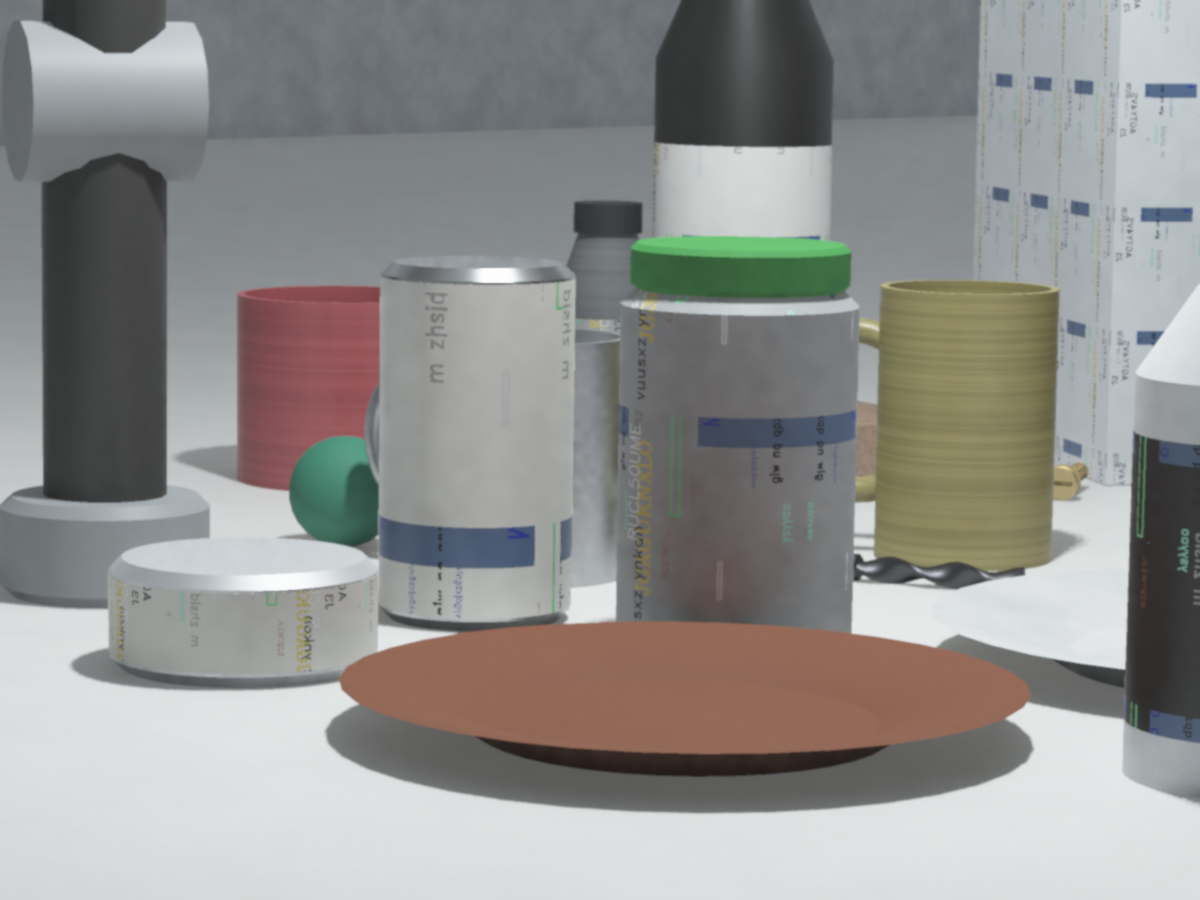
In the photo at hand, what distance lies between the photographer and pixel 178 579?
3.641 ft

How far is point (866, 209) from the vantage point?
11.833ft

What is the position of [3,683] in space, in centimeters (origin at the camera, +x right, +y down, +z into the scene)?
(-18.4, 7.2, 111.4)

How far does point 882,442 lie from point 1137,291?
0.259 metres

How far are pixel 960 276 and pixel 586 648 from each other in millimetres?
1680

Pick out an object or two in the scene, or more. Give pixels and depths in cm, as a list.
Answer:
- bolt [1068, 480]: 154.7 cm
- can [476, 441]: 120.3 cm

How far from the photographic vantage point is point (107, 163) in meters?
1.243

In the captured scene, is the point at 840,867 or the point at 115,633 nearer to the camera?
the point at 840,867

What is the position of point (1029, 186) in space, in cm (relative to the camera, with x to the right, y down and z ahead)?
(20.0, -12.3, 169.0)

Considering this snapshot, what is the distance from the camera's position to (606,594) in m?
1.294

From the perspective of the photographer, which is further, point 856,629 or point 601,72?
point 601,72

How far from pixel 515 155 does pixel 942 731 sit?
369.2 centimetres

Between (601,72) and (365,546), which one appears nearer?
(365,546)

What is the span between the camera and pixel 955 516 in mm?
1355

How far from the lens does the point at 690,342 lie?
3.763 ft

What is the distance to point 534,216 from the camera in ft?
11.218

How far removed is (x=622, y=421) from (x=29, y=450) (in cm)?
56.0

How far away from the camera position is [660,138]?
5.027ft
